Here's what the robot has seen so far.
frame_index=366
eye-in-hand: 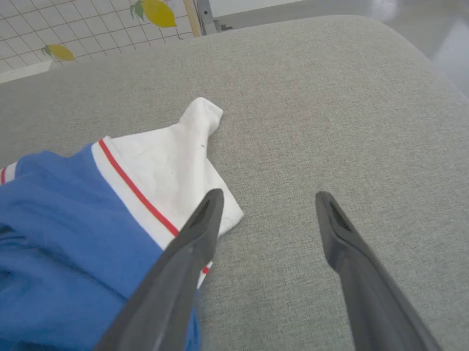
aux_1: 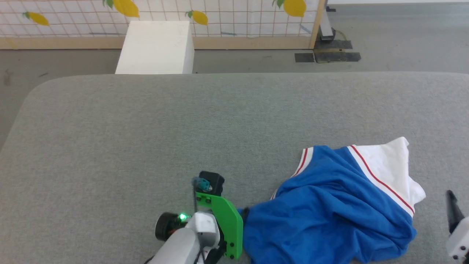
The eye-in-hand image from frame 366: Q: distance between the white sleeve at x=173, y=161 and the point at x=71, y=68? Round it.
~26 centimetres

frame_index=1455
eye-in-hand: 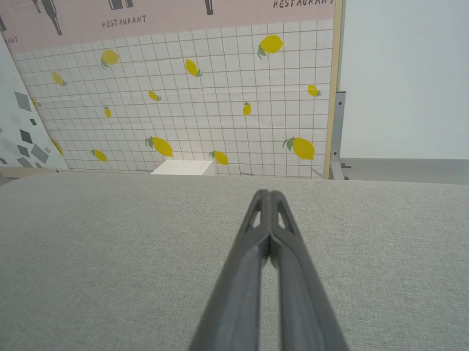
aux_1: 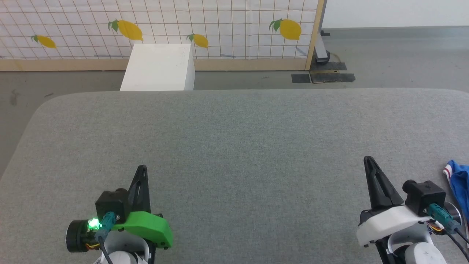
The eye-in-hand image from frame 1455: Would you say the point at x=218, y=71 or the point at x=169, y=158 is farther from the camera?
the point at x=169, y=158

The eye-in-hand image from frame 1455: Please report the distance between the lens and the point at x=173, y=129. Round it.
~101 centimetres

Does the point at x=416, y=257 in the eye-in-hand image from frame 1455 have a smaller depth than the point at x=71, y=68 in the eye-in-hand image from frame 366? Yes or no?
yes

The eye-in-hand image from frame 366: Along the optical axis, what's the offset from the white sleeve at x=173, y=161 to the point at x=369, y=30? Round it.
~10 centimetres

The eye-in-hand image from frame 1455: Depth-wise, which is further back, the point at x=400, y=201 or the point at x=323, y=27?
the point at x=323, y=27

